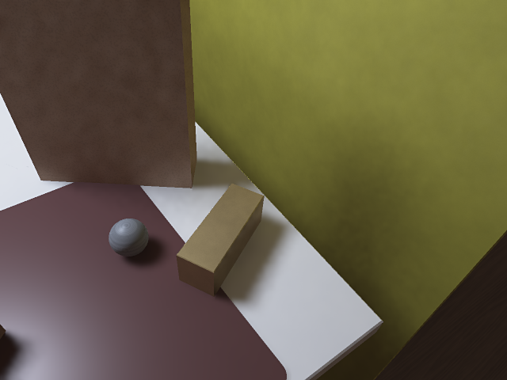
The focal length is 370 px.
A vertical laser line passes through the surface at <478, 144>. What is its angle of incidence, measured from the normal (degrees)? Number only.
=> 90
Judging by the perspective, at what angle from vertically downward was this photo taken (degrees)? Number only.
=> 45
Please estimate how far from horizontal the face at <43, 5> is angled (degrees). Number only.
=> 90
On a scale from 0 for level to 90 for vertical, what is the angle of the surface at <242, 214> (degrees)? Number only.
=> 0
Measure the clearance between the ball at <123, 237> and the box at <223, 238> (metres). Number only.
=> 0.047
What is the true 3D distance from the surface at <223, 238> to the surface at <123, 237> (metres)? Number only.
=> 0.101
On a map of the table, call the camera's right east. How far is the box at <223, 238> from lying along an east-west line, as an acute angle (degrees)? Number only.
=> 65
